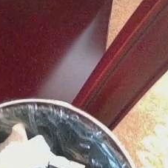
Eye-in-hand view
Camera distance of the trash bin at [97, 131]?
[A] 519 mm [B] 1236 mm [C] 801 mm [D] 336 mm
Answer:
D
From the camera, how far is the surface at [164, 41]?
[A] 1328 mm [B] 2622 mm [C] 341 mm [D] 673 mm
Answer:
C
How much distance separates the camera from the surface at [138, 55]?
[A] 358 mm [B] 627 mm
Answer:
A
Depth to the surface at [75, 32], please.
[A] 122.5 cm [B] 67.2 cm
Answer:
B
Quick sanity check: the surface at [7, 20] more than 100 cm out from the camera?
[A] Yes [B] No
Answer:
B
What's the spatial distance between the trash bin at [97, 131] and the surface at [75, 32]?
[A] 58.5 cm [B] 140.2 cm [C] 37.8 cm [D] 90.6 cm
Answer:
C
